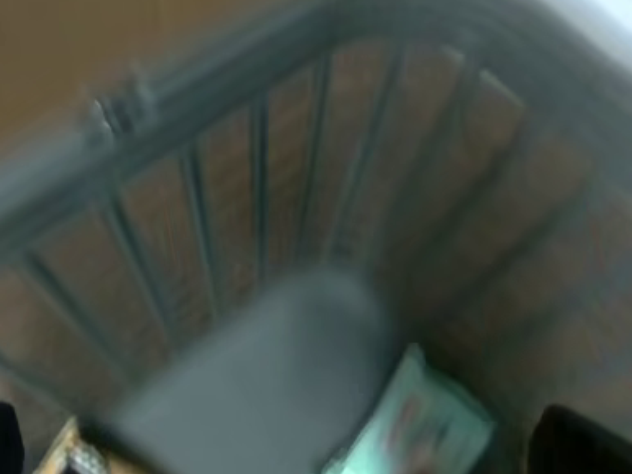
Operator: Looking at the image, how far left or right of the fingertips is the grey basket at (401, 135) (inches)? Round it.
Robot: 3 inches to the right.
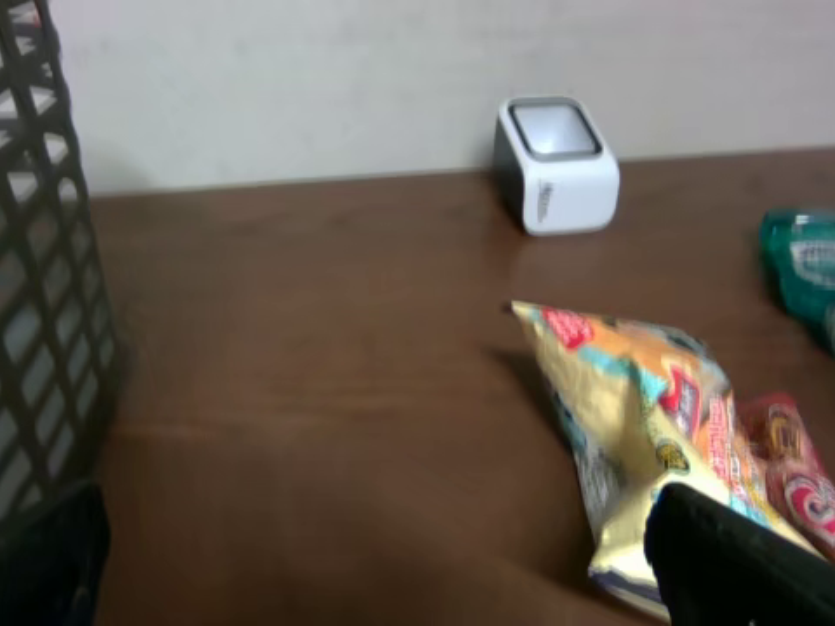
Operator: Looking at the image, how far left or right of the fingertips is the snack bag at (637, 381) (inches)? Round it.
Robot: 5 inches to the right.
